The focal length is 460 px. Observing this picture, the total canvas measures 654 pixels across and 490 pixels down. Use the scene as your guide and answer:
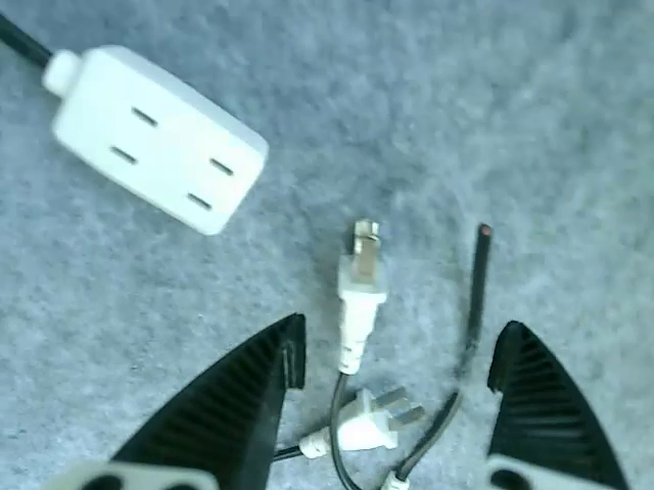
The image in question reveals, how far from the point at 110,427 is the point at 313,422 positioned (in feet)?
0.291

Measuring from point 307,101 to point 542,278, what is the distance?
0.098 meters

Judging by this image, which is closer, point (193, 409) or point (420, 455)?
point (193, 409)

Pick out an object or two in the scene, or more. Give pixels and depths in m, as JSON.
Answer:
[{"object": "white outlet block", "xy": [154, 138], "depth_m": 0.120}]

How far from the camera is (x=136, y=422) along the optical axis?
0.653ft

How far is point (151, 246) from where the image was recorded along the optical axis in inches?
6.23

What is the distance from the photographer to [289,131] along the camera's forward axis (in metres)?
0.138

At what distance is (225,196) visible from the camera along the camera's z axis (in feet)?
0.422

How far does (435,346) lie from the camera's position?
0.174 meters

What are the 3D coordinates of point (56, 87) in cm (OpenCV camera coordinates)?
(-7.3, -4.1, 11.9)

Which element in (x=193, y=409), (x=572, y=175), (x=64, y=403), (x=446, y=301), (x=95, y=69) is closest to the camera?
(x=193, y=409)

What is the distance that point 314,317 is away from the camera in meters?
0.170

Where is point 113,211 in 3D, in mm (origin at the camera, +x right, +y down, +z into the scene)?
(-75, -11, 153)

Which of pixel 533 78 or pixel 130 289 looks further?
pixel 130 289

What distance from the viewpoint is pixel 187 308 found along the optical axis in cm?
17.0

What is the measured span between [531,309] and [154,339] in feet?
0.461

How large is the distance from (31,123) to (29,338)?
0.088m

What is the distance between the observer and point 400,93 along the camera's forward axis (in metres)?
0.132
